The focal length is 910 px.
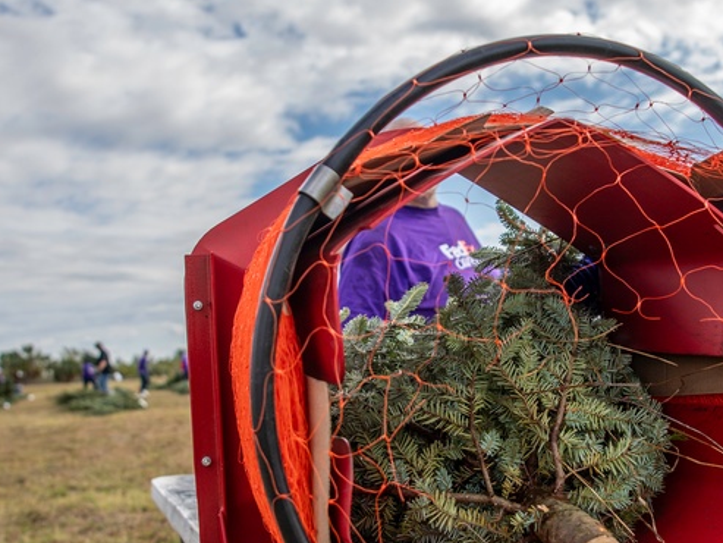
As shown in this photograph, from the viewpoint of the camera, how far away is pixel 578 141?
1579 millimetres

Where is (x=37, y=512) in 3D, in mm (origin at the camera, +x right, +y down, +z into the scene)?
(-2653, 1996, 7648)

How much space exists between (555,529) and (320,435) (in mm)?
455

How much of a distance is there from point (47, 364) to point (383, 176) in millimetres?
25397

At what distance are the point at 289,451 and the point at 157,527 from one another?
599 cm

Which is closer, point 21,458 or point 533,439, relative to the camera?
point 533,439

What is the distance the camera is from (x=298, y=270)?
4.84ft

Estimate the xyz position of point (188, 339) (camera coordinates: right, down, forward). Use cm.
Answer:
(-34, 14, 185)

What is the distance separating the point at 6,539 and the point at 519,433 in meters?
6.06

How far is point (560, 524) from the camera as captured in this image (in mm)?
1538

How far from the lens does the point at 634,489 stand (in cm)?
175

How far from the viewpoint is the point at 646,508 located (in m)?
1.79

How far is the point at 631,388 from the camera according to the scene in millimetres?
1833

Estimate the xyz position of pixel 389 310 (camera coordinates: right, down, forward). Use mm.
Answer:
(62, 86, 1976)

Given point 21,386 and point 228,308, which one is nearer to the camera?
point 228,308

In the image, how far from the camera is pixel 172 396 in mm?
20391

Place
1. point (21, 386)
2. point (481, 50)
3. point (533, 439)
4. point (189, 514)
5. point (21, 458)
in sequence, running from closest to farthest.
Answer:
point (481, 50) < point (533, 439) < point (189, 514) < point (21, 458) < point (21, 386)

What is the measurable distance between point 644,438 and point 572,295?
363 mm

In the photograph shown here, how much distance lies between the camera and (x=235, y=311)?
5.99ft

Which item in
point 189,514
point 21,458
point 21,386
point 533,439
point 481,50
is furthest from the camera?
point 21,386

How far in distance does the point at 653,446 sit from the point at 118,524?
6.06 meters

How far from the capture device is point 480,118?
149 cm

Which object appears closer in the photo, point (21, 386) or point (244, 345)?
point (244, 345)
